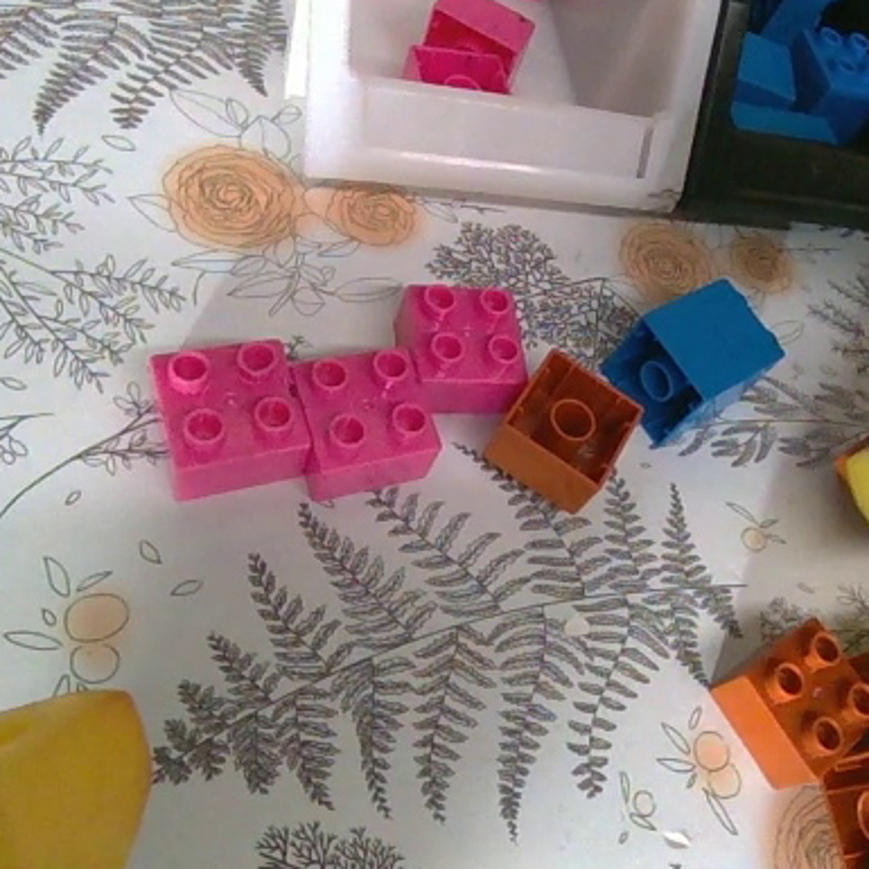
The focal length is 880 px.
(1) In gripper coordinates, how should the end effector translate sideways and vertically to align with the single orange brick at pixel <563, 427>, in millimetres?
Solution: 3 millimeters left, then 43 millimeters down.
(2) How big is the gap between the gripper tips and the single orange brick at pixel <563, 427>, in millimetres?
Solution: 158 millimeters.
